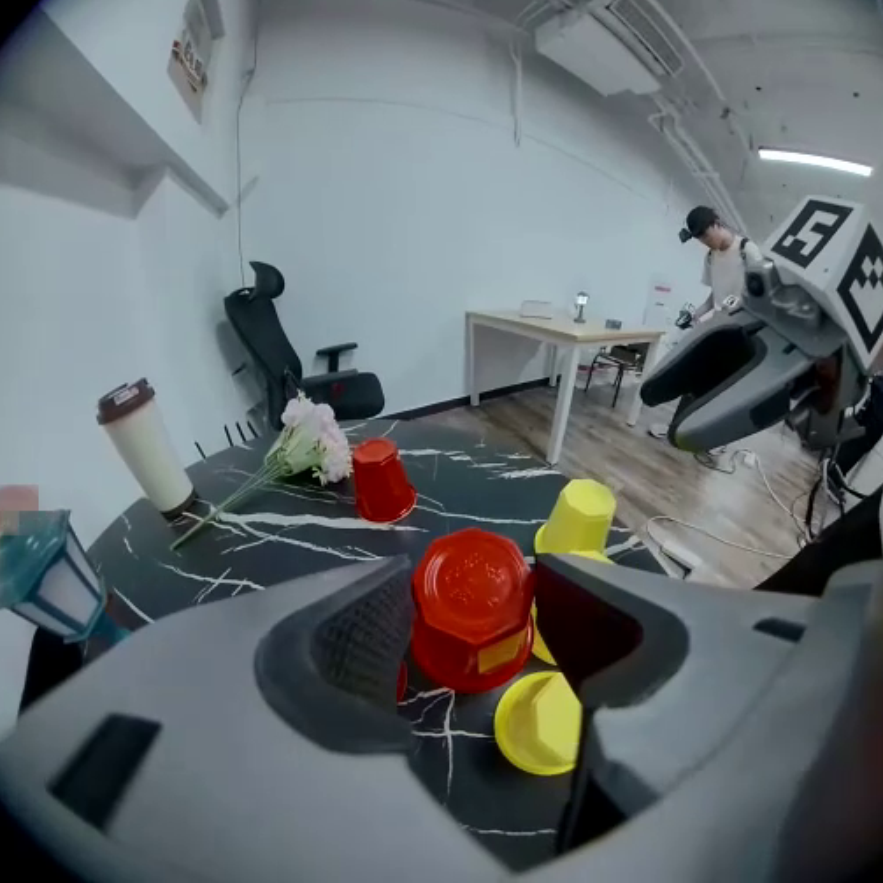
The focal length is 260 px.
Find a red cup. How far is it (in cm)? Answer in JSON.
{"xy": [387, 497], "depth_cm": 27.8}
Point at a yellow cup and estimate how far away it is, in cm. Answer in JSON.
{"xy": [578, 525], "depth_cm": 20.5}
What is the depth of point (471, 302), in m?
1.789
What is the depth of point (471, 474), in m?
0.360
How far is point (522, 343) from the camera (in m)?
2.192
